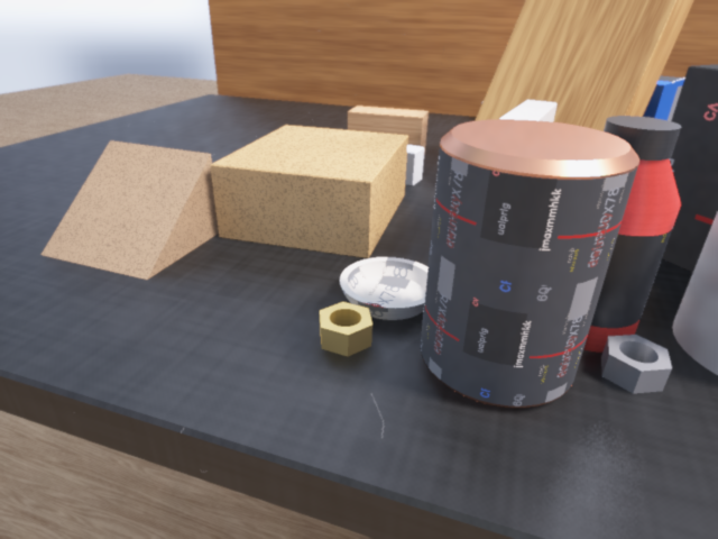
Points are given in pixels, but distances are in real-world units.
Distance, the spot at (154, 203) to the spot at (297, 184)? 10 cm
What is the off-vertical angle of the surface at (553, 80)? 32°
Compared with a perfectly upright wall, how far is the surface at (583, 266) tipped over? 0°
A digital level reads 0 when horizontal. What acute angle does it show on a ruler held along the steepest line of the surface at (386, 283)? 0°
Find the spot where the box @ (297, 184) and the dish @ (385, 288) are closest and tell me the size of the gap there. 2 cm
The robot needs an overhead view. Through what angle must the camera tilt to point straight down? 61°
